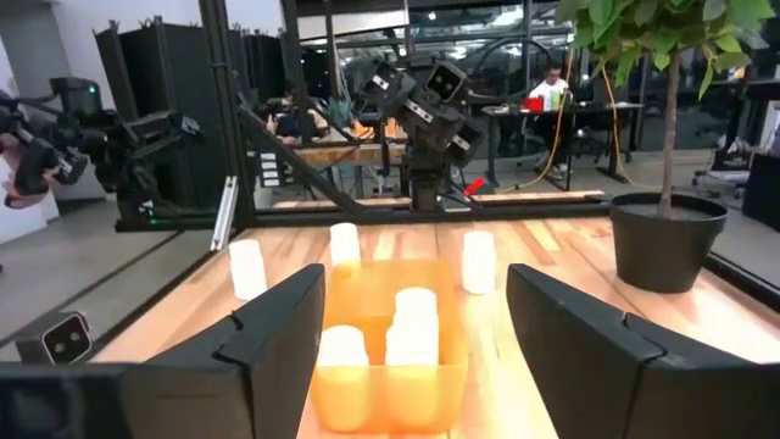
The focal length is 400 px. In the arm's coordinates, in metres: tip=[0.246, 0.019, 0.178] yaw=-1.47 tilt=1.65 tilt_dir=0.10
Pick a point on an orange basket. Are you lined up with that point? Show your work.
Orange basket: at (391, 400)
Going straight down, the gripper lands: below the picture
Gap right in the picture: about -0.022 m
Gap up in the picture: about 0.139 m
Picture right, in the arm's axes = (cos(yaw), sin(yaw)) = (cos(-1.47), sin(-1.47)) = (0.101, -0.995)
Picture up, in the arm's axes = (-sin(yaw), cos(yaw)) = (0.995, 0.101)
Move = gap right * picture right + gap up * picture up = -0.022 * (0.101, -0.995) + 0.139 * (0.995, 0.101) = (0.136, 0.036) m
Goal = tip + move = (0.246, 0.019) + (0.136, 0.036) = (0.382, 0.055) m
Length of the move = sqrt(0.136^2 + 0.036^2) = 0.141 m
Lined up (within 0.02 m)? 0.141 >= 0.02, so no
